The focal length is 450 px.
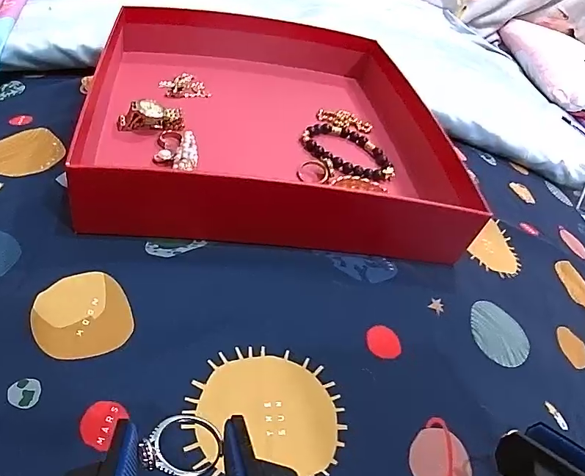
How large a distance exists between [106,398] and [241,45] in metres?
0.35

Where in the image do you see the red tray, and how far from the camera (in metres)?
(252, 219), 0.233 metres

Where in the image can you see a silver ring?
(182, 446)

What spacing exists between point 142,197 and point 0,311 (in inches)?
3.44

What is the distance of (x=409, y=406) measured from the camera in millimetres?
198

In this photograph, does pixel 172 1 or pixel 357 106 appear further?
pixel 172 1

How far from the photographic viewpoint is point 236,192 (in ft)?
0.72

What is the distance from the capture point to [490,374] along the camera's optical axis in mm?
229

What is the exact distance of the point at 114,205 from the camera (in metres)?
0.21

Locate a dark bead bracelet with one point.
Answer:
(347, 151)

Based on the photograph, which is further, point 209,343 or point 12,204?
point 12,204

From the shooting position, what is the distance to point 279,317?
8.43 inches

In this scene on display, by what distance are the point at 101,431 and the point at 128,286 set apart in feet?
0.25

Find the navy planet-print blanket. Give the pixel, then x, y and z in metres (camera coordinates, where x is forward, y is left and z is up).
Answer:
(68, 322), at (0.175, 0.096, -0.035)

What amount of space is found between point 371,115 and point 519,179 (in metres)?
0.22

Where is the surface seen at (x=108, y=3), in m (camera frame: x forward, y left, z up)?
(0.481, 0.206, 0.306)

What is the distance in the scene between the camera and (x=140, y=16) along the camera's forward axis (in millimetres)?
356

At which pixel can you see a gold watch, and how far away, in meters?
(150, 116), 0.286 meters

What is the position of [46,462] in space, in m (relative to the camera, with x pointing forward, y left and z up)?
(0.127, 0.084, -0.078)

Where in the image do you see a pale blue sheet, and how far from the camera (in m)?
(509, 94), 0.750 m

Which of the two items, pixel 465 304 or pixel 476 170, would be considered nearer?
pixel 465 304

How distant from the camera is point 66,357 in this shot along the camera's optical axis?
0.16 meters

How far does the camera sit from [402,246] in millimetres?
267
